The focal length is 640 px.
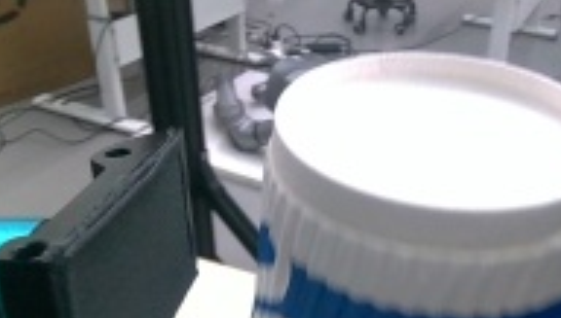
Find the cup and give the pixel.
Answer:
(428, 304)

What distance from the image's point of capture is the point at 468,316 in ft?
0.286

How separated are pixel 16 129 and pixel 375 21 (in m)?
1.787

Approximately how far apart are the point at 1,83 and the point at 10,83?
29 millimetres

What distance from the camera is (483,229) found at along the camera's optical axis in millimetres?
84

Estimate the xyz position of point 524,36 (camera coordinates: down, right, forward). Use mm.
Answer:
(-622, 1235, 3064)

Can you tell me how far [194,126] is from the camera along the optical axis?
1.397m

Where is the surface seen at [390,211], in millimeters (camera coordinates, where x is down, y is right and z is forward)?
(7, 15, 86)

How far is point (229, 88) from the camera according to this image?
231.4 cm

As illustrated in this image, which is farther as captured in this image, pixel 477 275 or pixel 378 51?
pixel 378 51

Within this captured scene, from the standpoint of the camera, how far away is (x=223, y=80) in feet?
7.917

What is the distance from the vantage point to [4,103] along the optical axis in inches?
97.86

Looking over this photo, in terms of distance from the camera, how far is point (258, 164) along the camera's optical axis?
6.509 ft

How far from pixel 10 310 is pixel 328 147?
48mm

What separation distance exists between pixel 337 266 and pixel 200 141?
1.325 meters

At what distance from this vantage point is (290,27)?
10.167ft
